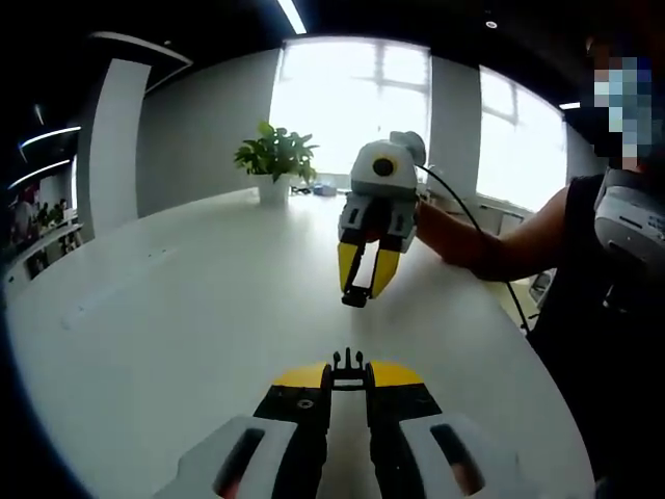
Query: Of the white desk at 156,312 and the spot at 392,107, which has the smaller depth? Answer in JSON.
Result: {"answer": "white desk at 156,312"}
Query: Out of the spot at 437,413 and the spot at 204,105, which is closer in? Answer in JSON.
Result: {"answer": "spot at 437,413"}
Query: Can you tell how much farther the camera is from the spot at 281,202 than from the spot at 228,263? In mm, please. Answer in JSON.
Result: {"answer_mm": 570}
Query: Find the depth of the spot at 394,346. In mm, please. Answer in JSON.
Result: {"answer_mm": 188}
